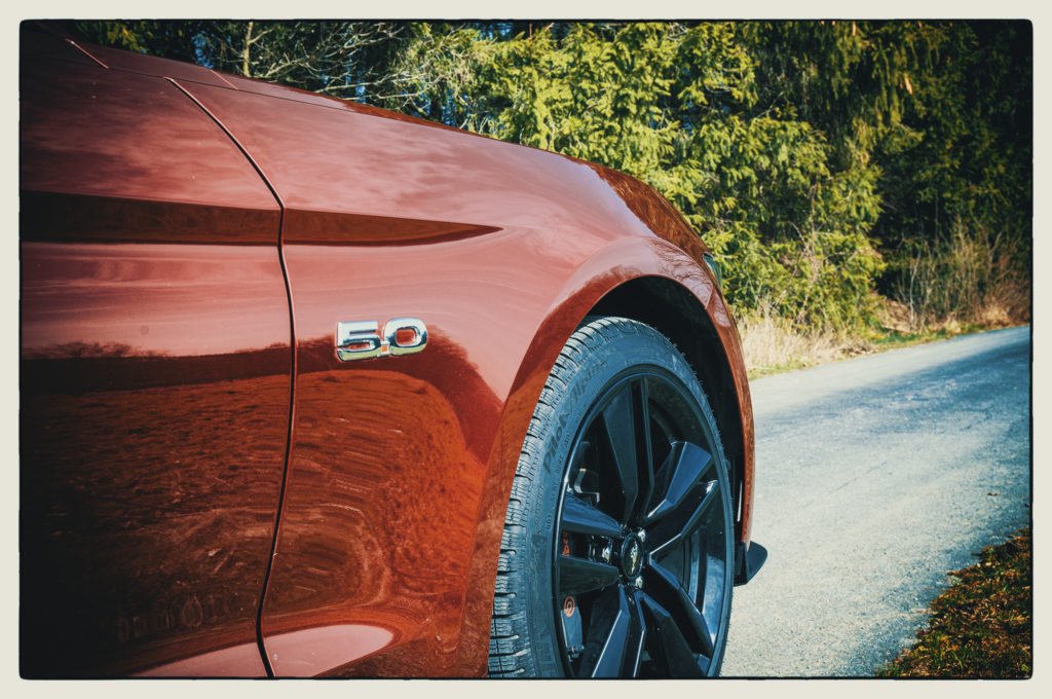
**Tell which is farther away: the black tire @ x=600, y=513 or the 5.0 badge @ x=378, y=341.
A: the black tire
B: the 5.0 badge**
A

